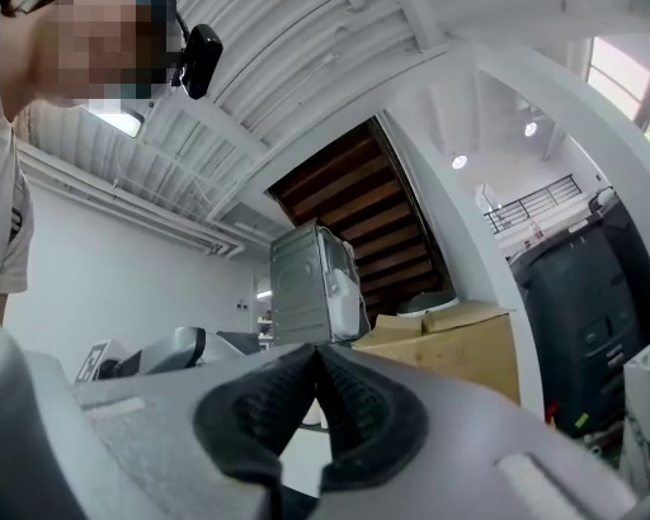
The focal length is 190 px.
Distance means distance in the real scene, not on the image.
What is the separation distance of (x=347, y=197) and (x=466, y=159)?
591.9cm

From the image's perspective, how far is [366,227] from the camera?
2.154 metres

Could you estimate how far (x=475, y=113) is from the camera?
13.193 feet

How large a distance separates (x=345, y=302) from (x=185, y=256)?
233.8 centimetres

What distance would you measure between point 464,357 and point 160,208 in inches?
113.69

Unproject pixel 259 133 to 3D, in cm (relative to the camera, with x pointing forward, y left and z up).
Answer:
(155.4, 61.7, 120.0)

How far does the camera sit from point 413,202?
6.222 feet

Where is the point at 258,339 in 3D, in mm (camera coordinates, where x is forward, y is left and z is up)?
(2580, 954, -1155)

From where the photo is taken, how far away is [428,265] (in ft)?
7.442

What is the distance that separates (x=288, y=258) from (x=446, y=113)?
6.234m

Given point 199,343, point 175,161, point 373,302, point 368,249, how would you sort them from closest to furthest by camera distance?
1. point 199,343
2. point 175,161
3. point 368,249
4. point 373,302

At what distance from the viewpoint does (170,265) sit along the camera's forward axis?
6.846 feet

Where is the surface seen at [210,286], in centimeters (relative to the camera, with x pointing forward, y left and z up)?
(246.4, 162.8, -38.3)

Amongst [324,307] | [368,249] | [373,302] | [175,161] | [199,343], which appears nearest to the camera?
[199,343]

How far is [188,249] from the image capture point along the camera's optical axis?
2364mm

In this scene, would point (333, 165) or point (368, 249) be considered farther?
point (368, 249)

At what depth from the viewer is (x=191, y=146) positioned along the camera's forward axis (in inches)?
58.31

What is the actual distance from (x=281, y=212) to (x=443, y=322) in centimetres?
207.6

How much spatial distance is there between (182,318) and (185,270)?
2.131ft

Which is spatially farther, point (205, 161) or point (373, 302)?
point (373, 302)

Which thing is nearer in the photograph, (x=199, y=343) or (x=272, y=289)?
(x=199, y=343)

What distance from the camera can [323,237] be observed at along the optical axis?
1377mm

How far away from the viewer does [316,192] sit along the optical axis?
208.1 centimetres
